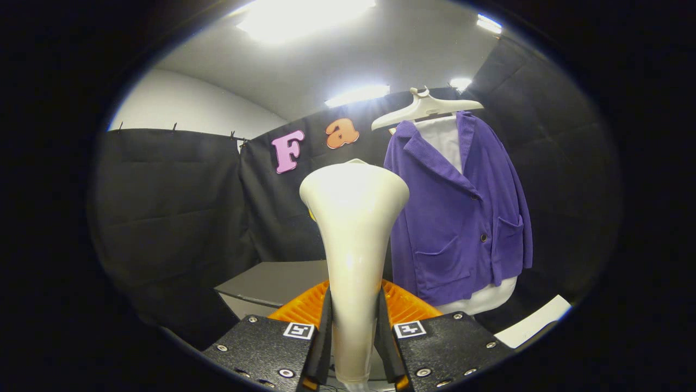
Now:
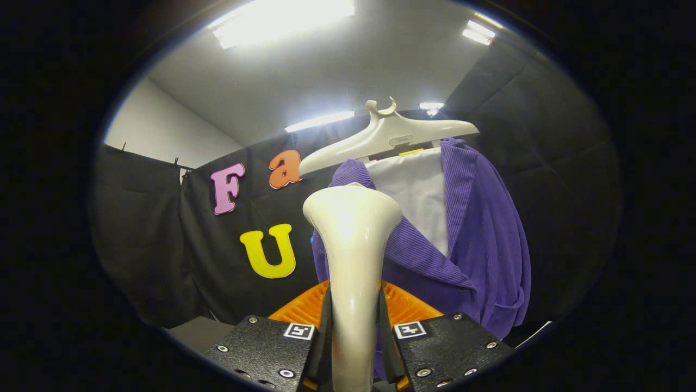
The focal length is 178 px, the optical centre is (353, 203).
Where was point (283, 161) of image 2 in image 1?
[337, 127]
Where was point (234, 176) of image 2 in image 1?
[294, 141]
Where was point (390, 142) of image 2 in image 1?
[426, 112]
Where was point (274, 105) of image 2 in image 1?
[314, 81]
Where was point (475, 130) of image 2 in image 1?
[481, 106]
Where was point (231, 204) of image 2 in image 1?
[293, 163]
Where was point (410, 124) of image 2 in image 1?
[438, 102]
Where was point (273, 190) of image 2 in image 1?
[331, 150]
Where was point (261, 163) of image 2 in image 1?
[318, 129]
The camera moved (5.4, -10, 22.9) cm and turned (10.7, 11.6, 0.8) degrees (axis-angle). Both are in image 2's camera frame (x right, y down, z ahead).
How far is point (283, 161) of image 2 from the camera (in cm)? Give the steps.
In image 1: (337, 127)
Lens distortion: too large to triangulate
Depth by eye: about 93.7 cm
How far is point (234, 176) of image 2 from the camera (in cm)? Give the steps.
In image 1: (294, 141)
Lens distortion: too large to triangulate
Depth by eye: about 88.6 cm
